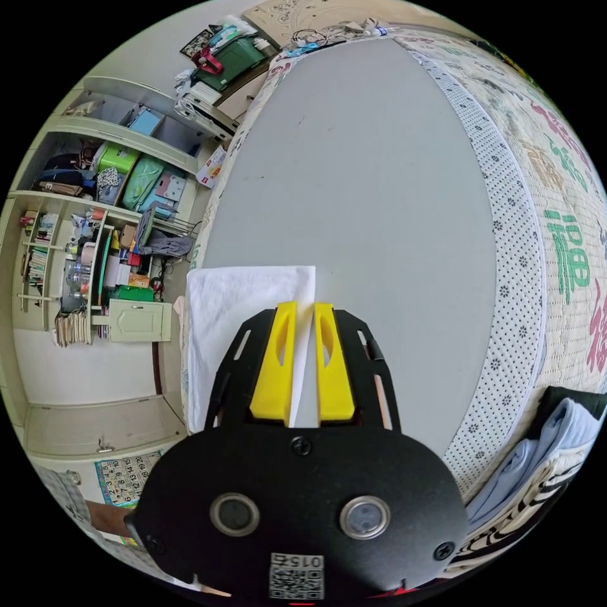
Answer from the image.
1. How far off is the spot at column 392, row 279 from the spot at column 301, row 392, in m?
0.151 m.
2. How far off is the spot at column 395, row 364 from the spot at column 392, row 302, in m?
0.054 m.
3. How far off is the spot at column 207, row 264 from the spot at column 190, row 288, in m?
0.056 m.
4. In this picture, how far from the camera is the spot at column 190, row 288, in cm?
30.2 cm.
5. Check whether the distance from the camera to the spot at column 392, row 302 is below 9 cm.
No.
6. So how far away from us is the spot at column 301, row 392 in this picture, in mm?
187 mm.
